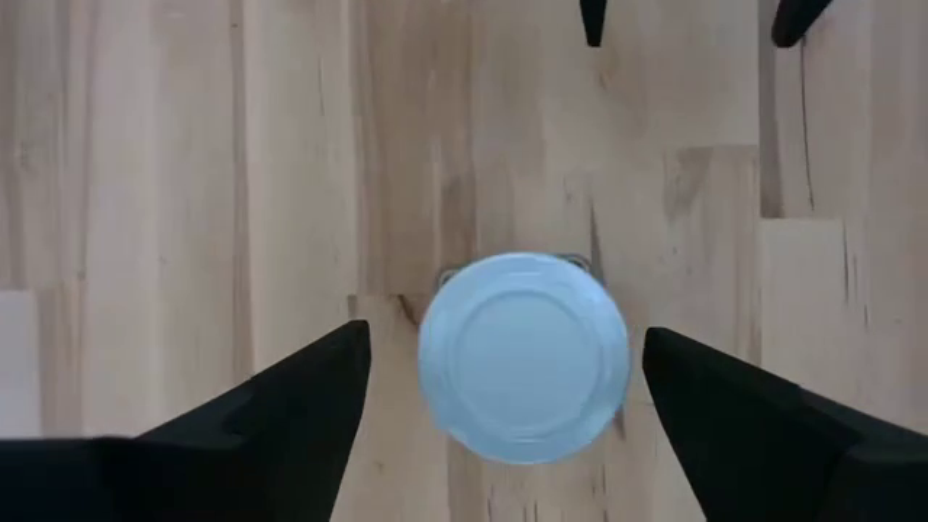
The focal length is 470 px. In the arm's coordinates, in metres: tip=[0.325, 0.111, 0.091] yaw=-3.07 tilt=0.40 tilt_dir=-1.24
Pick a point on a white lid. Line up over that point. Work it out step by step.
White lid: at (524, 338)
Spot straight below the gripper: (511, 343)
Gap right in the image ~ 0.002 m
Gap up in the image ~ 0.003 m
Image right, in the arm's axes = (cos(yaw), sin(yaw)) = (cos(-3.07), sin(-3.07)) = (-0.997, -0.072)
Image up, in the arm's axes = (-sin(yaw), cos(yaw)) = (0.072, -0.997)
Move = gap right * image right + gap up * image up = 0.002 * (-0.997, -0.072) + 0.003 * (0.072, -0.997) = (-0.002, -0.003) m
Goal = tip + move = (0.325, 0.111) + (-0.002, -0.003) = (0.323, 0.108) m
Distance to move = sqrt((-0.002)**2 + (-0.003)**2) = 0.004 m
Lined up before moving (within 0.02 m)? 0.004 < 0.02, so yes
